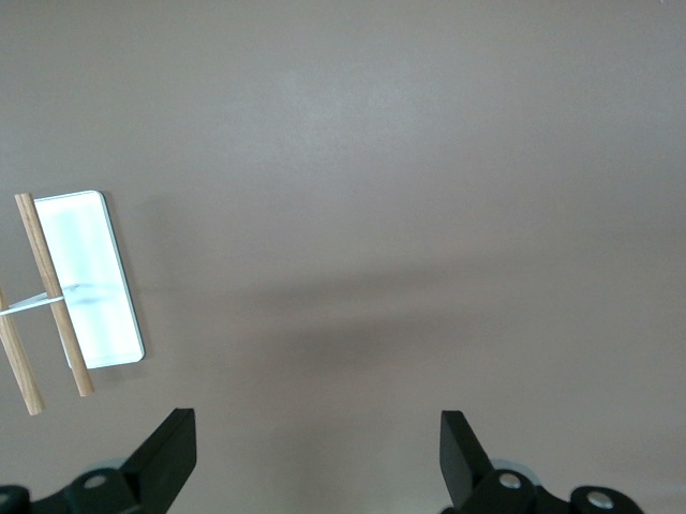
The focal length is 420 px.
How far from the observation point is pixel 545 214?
54.5 centimetres

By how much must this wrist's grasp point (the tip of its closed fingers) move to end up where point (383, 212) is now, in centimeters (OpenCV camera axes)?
(5.9, -12.7, 38.2)

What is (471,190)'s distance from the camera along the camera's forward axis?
0.540 meters

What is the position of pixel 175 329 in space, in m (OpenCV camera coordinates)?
(-0.239, 0.095, 0.579)

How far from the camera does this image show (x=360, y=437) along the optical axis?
60.8 centimetres

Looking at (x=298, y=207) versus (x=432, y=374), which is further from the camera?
(x=432, y=374)

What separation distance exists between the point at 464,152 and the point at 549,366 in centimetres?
32.4

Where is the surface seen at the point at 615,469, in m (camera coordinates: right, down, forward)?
(0.403, 0.311, 0.616)

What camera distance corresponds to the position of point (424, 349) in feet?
1.909

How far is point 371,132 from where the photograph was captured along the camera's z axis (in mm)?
527

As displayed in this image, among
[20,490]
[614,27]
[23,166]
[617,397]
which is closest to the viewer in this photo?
[20,490]

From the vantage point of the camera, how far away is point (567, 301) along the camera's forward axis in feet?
1.862

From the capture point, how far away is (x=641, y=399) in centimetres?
59.4

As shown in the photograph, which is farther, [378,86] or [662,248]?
[662,248]

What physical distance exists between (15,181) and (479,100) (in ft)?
2.004

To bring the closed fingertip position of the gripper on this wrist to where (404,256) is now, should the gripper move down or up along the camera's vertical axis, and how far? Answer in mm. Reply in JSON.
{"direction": "up", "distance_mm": 69}

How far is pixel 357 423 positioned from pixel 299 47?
515 millimetres

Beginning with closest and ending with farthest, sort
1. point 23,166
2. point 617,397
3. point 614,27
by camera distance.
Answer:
1. point 614,27
2. point 23,166
3. point 617,397

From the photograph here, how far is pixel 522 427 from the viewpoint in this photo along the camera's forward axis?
0.604 meters

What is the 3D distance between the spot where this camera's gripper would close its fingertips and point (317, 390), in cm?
44.9

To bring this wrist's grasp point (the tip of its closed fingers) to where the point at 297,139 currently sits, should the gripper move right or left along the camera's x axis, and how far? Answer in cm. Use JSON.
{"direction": "left", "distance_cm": 5.2}

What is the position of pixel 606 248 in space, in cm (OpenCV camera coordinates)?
(34.9, -1.7, 55.3)

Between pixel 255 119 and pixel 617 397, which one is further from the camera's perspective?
pixel 617 397

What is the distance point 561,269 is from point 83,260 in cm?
64.8

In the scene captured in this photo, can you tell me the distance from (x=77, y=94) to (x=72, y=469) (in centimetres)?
54.1

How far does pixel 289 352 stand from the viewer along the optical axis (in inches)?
23.01

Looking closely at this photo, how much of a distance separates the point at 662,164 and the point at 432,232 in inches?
12.14
